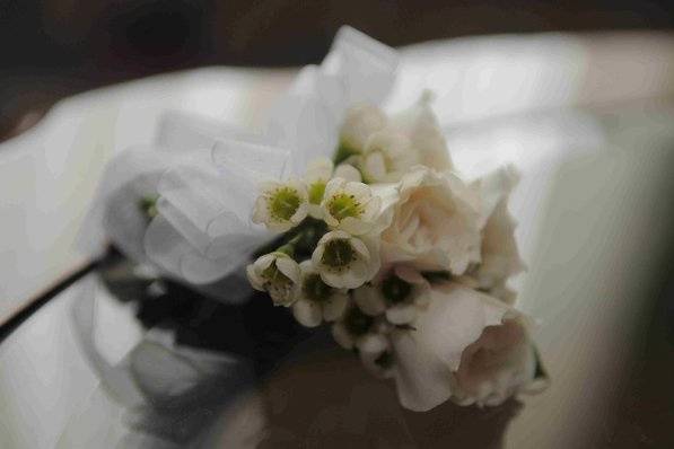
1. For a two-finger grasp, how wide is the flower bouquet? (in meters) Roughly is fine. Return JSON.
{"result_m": 0.10}
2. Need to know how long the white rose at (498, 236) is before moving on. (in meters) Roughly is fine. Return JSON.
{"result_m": 0.04}
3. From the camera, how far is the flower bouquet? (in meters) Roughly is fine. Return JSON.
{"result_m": 0.37}
